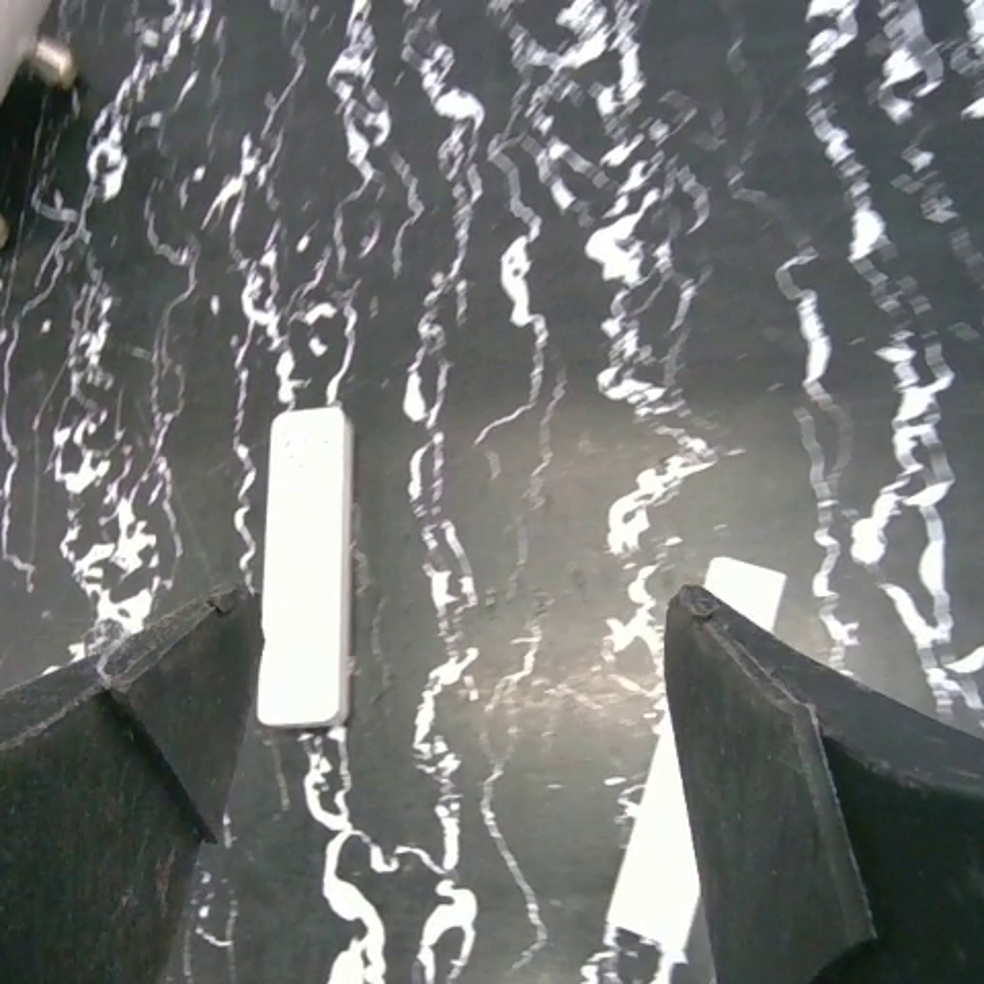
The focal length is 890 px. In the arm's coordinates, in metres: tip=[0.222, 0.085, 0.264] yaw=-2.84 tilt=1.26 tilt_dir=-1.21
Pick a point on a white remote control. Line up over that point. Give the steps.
White remote control: at (304, 595)
Going straight down, the gripper lands at: (581, 758)
Gap right in the picture: about -0.120 m
Gap up in the picture: about 0.072 m
Picture right, in the arm's axes = (cos(yaw), sin(yaw)) = (cos(-2.84), sin(-2.84)) = (-0.955, -0.297)
Picture up, in the arm's axes = (-sin(yaw), cos(yaw)) = (0.297, -0.955)
Move = gap right * picture right + gap up * picture up = -0.120 * (-0.955, -0.297) + 0.072 * (0.297, -0.955) = (0.136, -0.033) m
Goal = tip + move = (0.222, 0.085) + (0.136, -0.033) = (0.358, 0.052) m
Distance to move = sqrt(0.136^2 + (-0.033)^2) = 0.140 m
Lined up already (within 0.02 m)? 0.140 >= 0.02, so no
